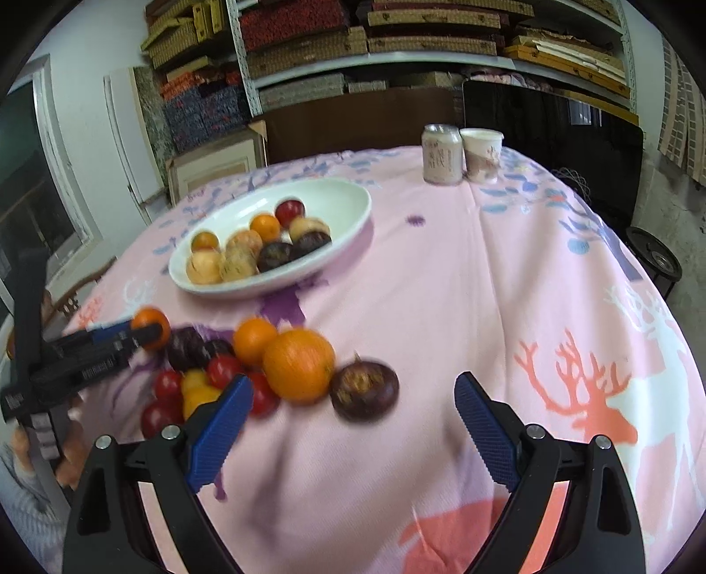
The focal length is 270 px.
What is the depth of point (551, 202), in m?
0.289
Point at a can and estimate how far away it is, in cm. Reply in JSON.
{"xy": [442, 144], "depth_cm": 33.7}
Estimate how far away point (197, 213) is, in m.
0.466
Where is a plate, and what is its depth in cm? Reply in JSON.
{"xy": [339, 202], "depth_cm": 33.9}
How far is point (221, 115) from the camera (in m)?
1.034
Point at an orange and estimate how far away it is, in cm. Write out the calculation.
Position in the image: (300, 359)
Edge pixels: (287, 400), (309, 330)
Size in pixels = √((309 − 287)² + (400 − 330)²) = 73 px
Physical size ≈ 4.4 cm
Distance from the camera = focal length × physical size ÷ size in pixels = 270 × 4.4 ÷ 73 = 16.3 cm
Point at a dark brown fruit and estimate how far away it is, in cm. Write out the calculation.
Position in the image: (364, 393)
Edge pixels: (330, 386), (398, 396)
Size in pixels = √((398 − 330)² + (396 − 386)²) = 69 px
Physical size ≈ 4.0 cm
Distance from the camera = focal length × physical size ÷ size in pixels = 270 × 4.0 ÷ 69 = 15.7 cm
